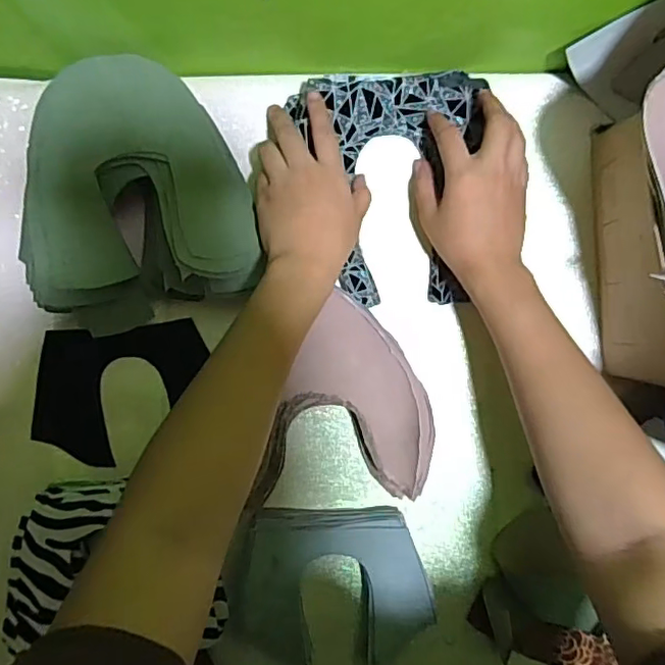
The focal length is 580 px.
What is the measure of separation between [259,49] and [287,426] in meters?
0.30

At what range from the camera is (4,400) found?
47.2cm

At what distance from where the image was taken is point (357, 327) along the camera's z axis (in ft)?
1.49

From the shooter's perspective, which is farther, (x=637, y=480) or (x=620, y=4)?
(x=620, y=4)

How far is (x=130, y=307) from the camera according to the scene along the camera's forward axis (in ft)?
1.48

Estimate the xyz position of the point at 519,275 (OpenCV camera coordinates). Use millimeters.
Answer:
(135, -41, 421)

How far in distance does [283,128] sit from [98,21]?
0.481 ft

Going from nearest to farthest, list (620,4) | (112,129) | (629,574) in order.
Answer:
(629,574), (620,4), (112,129)

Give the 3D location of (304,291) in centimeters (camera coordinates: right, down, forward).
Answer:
(-1.9, -2.8, 39.2)

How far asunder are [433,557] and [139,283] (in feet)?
1.09

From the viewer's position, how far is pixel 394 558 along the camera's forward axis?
0.47m

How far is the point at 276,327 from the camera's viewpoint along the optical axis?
0.38 metres

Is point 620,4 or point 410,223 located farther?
point 410,223

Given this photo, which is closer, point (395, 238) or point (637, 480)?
point (637, 480)

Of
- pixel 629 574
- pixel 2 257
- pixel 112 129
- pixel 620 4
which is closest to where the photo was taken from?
pixel 629 574

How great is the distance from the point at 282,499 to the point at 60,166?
0.31 m

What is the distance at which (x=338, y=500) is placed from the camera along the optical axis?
48.9cm

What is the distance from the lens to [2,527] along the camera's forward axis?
1.533ft

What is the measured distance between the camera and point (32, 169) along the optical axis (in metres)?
0.42

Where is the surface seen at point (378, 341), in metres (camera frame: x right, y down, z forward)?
(0.036, 0.007, 0.455)

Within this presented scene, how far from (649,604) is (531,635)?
21.4cm

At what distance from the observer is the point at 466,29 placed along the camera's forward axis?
1.361 ft

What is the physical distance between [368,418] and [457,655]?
0.22m
